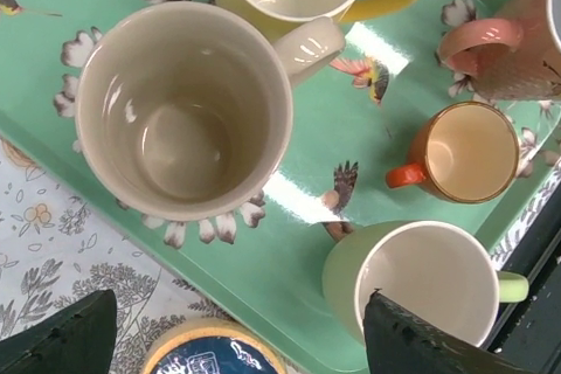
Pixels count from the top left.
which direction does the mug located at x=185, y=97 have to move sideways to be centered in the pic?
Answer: Right
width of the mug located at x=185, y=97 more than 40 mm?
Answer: Yes
